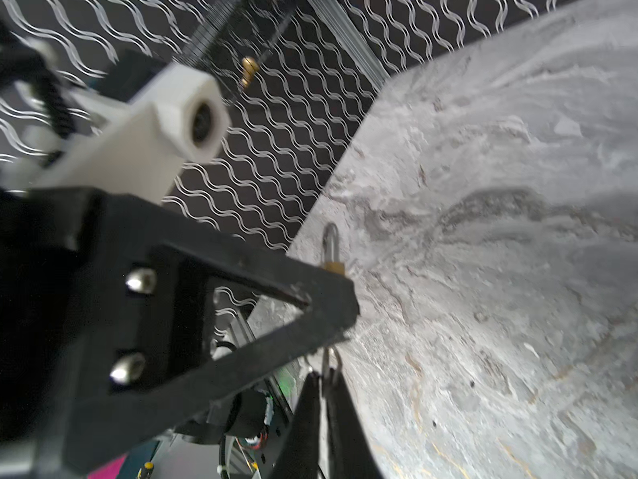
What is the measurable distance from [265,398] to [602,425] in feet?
1.317

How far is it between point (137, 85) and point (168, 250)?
75mm

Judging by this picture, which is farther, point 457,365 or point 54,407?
point 457,365

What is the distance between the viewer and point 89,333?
0.226ft

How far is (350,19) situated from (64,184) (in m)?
0.793

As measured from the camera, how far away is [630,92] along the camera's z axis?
276 millimetres

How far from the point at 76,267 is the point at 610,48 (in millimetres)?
529

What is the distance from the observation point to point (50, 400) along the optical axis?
0.213 ft

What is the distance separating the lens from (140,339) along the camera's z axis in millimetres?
76

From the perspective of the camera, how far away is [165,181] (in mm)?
129

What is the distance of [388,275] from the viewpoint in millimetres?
405

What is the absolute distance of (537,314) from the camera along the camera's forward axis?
0.251 meters

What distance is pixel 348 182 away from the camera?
61.8 cm

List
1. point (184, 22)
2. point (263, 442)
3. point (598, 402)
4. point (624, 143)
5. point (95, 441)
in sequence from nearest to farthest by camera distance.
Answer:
point (95, 441)
point (598, 402)
point (624, 143)
point (263, 442)
point (184, 22)

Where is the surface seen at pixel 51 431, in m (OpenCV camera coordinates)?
(-0.060, 0.041, 0.063)

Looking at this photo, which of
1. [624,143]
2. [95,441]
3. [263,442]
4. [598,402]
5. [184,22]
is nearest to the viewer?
[95,441]

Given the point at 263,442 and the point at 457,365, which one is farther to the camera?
the point at 263,442

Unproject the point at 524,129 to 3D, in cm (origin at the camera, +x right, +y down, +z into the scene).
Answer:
(27.3, -13.7, 34.7)

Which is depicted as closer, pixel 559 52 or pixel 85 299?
pixel 85 299

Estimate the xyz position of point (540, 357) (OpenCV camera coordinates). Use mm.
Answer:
(196, 97, 236)

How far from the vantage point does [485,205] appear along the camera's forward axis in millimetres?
341

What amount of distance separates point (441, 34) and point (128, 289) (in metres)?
0.744

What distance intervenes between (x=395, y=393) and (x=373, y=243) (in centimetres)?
21.9
